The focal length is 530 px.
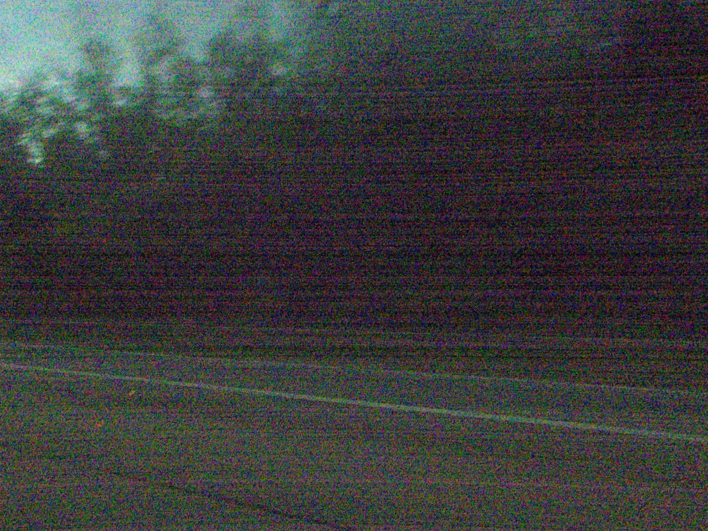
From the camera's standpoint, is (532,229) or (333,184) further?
(333,184)

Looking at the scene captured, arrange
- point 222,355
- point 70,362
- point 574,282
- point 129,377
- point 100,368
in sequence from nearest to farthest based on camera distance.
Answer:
point 129,377 < point 100,368 < point 70,362 < point 222,355 < point 574,282

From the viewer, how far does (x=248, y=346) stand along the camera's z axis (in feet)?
48.2

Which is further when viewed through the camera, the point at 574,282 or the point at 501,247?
the point at 574,282

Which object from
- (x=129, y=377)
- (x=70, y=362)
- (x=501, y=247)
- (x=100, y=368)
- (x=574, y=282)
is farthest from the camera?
(x=574, y=282)

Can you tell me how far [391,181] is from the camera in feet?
81.2

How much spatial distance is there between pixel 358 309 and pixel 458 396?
1665 centimetres

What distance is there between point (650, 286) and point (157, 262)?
23141mm

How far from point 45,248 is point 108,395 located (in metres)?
30.1

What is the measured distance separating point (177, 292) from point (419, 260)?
13.4m

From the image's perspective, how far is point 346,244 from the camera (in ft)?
75.2

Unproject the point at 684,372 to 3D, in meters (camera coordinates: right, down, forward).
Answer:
(6.09, 1.93, 10.47)

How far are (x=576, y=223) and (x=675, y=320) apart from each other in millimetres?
4526

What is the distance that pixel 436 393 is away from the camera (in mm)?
8806

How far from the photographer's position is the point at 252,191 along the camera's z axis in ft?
98.0

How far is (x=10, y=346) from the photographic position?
54.1 ft

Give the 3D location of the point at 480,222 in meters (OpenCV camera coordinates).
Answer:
(5.05, -1.65, 22.31)

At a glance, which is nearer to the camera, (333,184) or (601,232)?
(601,232)

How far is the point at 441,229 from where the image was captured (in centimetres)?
2672

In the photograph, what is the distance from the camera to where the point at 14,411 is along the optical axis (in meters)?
6.80

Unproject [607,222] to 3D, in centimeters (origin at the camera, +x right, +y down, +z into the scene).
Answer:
(1032, -165, 2314)

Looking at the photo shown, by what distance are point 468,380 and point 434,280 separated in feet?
39.5

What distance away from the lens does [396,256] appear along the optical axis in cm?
2352
